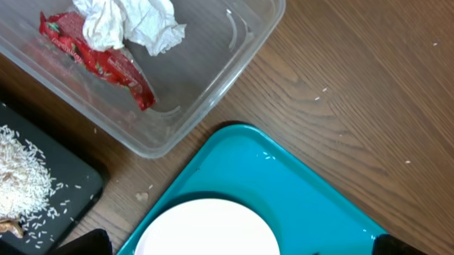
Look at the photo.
Question: Seen in the photo, is the red wrapper positioned left or right of the tray located at x=243, y=169?
Answer: left

Question: Gripper should avoid the red wrapper. Up or down in the image?
Answer: down

Question: Does a forward translation of 100 mm carry the gripper's fingertips past the point level with the tray located at x=243, y=169?
Answer: nope

Question: Would advancing the gripper 150 mm along its pointing direction leave the fingertips short of the point level with the red wrapper?
Answer: yep

Question: If the red wrapper is your reference, is the tray located at x=243, y=169 up or down in this image?
Answer: down

